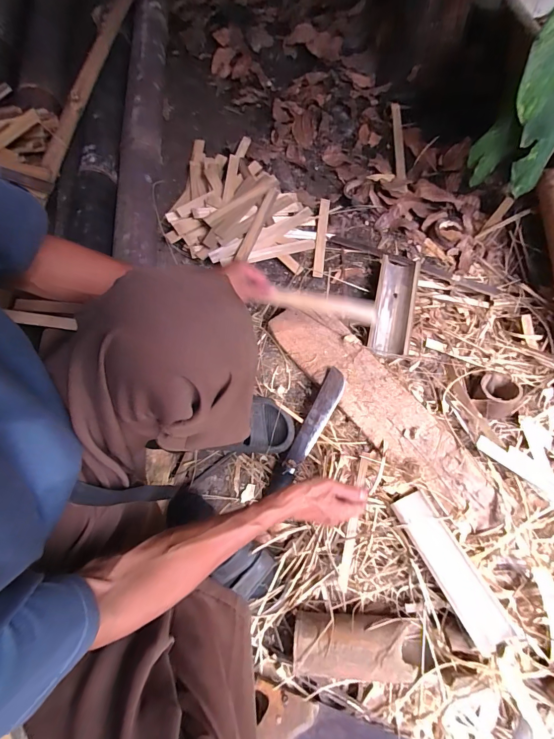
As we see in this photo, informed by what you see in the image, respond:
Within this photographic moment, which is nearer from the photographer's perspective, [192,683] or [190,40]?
[192,683]

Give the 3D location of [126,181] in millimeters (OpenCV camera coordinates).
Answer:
(-327, -409, 767)

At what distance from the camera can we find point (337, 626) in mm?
569

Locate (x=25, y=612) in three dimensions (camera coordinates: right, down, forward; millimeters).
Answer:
(-179, 172, 251)

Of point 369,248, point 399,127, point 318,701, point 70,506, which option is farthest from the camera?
point 399,127

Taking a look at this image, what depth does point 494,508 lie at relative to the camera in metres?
0.605

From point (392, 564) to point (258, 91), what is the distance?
1283 millimetres

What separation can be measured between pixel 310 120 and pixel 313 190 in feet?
0.760

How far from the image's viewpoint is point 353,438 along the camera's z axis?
67.6 centimetres

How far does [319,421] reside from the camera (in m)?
0.677

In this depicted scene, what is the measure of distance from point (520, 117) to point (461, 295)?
1.065 feet

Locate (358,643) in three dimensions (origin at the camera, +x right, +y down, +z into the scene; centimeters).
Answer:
(12.6, 42.4, 54.7)

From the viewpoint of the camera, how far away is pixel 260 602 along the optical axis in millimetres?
600

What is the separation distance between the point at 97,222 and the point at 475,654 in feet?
3.359

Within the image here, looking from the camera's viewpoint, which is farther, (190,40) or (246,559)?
(190,40)

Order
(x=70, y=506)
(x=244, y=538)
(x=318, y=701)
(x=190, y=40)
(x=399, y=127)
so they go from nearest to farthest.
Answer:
(x=70, y=506)
(x=244, y=538)
(x=318, y=701)
(x=399, y=127)
(x=190, y=40)

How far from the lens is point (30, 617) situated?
253mm

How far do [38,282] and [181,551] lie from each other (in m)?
0.371

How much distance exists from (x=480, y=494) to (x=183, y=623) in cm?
51.0

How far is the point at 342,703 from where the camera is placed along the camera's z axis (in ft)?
1.815

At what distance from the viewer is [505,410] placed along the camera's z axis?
664mm

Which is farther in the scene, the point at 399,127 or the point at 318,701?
the point at 399,127

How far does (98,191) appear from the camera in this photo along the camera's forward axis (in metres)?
0.763
